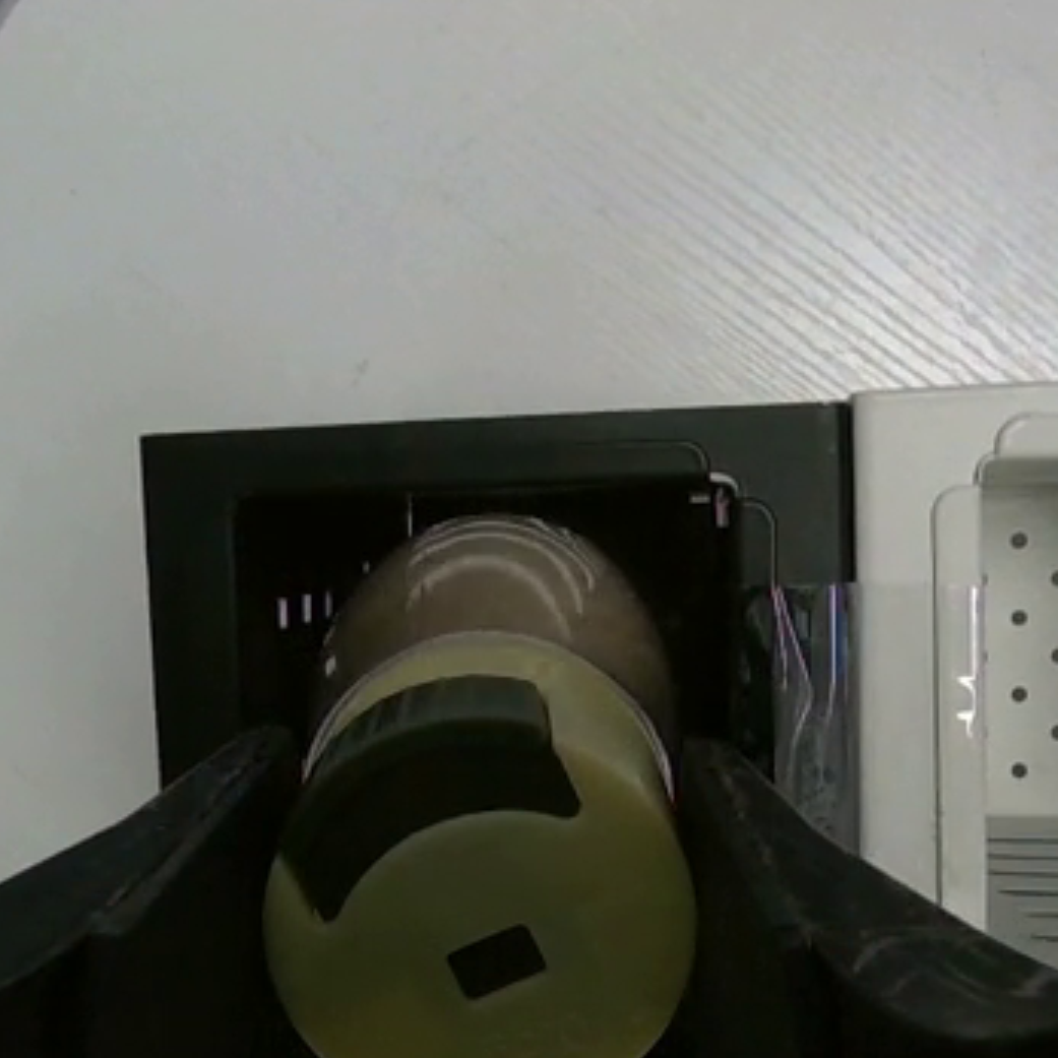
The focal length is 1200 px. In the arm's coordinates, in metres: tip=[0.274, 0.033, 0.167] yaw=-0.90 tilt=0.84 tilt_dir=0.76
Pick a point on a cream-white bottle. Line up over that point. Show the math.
Cream-white bottle: pixel (477, 949)
Going straight down, the gripper lands at: (488, 759)
Gap right in the picture ≈ 0.002 m
Gap up in the picture ≈ -0.015 m
Picture right, in the arm's axes = (cos(yaw), sin(yaw)) = (cos(-0.90), sin(-0.90)) = (0.622, -0.783)
Picture up, in the arm's axes = (-sin(yaw), cos(yaw)) = (0.783, 0.622)
Move = gap right · picture right + gap up · picture up = 0.002 · (0.622, -0.783) + (-0.015) · (0.783, 0.622) = (-0.011, -0.011) m
Goal = tip + move = (0.274, 0.033) + (-0.011, -0.011) = (0.263, 0.022) m
Length of the move = √((-0.011)² + (-0.011)²) = 0.016 m
Lined up before moving (within 0.02 m)? 0.016 < 0.02, so yes
